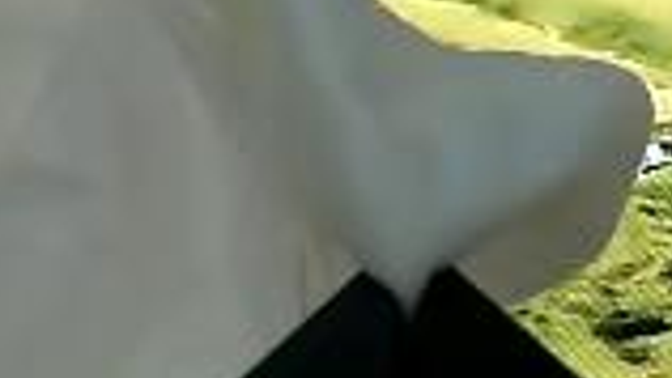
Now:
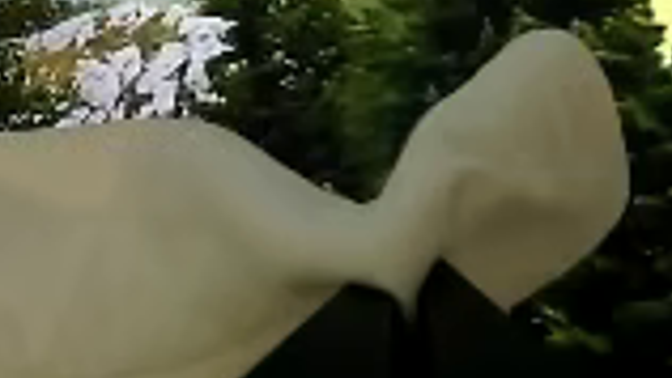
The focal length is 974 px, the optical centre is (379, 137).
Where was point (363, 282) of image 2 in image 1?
moved
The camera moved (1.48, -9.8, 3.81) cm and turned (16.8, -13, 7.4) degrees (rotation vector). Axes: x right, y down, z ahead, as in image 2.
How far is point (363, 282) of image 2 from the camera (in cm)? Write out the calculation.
Match in image 1: it moved, so can't triangulate
Depth: about 17.1 cm
